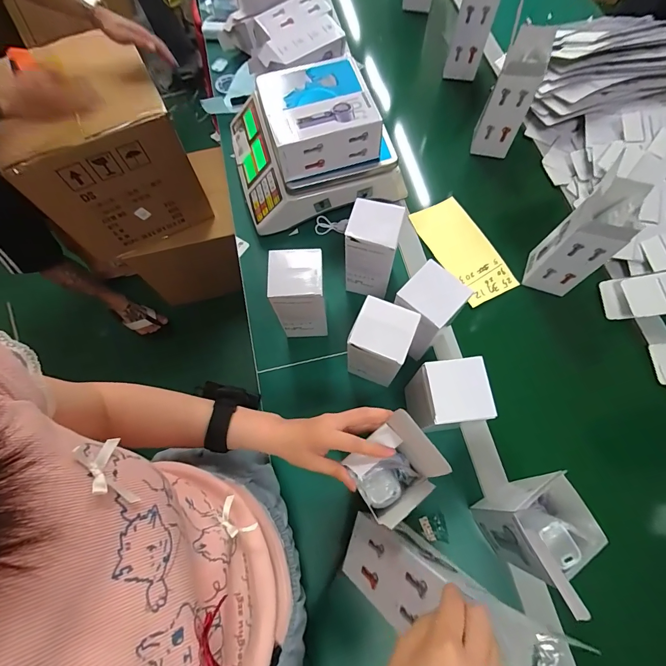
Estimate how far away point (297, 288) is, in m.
0.511
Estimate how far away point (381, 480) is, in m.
0.328
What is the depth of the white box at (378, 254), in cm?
55.8
